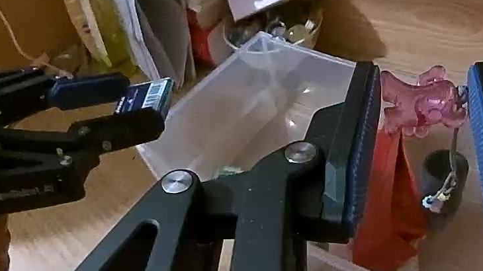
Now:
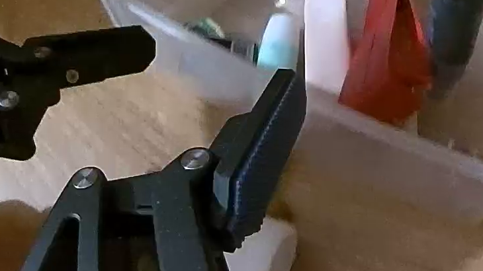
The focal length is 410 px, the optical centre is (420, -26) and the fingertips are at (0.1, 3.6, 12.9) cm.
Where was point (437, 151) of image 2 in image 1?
out of view
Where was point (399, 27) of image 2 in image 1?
[398, 181]
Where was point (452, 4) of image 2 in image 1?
[437, 183]
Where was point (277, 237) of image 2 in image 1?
out of view
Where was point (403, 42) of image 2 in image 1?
[401, 197]
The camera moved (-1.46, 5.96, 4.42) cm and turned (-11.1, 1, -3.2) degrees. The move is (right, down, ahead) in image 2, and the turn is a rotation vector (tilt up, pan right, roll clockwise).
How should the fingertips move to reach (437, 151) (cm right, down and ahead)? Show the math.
Same point in image 1: out of view, so can't triangulate
Depth: about 13.9 cm
Right of the camera: about 0.6 cm
Down from the camera: about 6.4 cm
Offset = (right, down, depth) - fingertips = (0.6, 6.4, 13.9) - (0.1, 3.6, 12.9) = (0.5, 2.8, 1.0) cm
If I closed now, would that point be between the fingertips? no
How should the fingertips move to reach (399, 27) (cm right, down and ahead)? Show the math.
Same point in image 1: (398, 181)
Lens distortion: too large to triangulate
Depth: about 21.4 cm
Right of the camera = (x - centre x) * depth / focal length = (399 - 420) * 21.4 / 410 = -1.1 cm
Down from the camera = (y - centre y) * depth / focal length = (27 - (-26)) * 21.4 / 410 = 2.8 cm
Offset = (right, down, depth) - fingertips = (-1.1, 2.8, 21.4) - (0.1, 3.6, 12.9) = (-1.2, -0.8, 8.5) cm
If I closed now, would that point be between the fingertips? no
